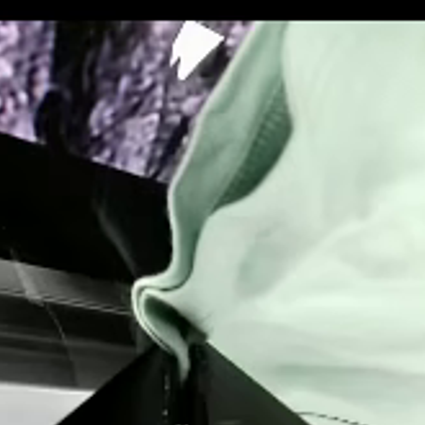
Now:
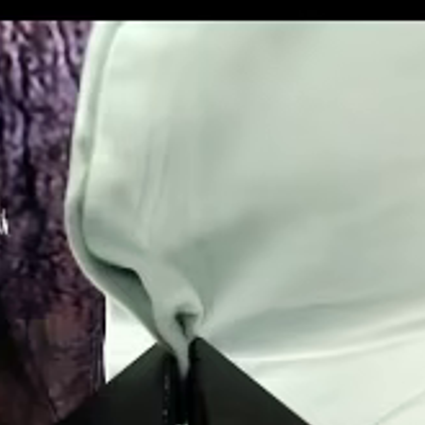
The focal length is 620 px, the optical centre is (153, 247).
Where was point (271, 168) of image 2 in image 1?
out of view
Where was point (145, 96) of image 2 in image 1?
out of view
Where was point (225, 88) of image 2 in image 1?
out of view
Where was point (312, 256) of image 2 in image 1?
out of view
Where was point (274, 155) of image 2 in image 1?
out of view
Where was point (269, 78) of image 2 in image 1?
out of view
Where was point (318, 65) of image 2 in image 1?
out of view
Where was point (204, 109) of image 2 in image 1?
out of view
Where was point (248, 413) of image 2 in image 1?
on the gripper
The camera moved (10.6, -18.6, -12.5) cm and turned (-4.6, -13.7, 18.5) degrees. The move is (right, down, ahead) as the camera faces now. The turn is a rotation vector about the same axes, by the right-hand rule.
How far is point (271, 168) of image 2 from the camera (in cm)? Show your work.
In image 1: out of view, so can't triangulate
Depth by eye ≈ 16.7 cm
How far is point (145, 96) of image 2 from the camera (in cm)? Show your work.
In image 1: out of view, so can't triangulate
Depth by eye ≈ 15.2 cm
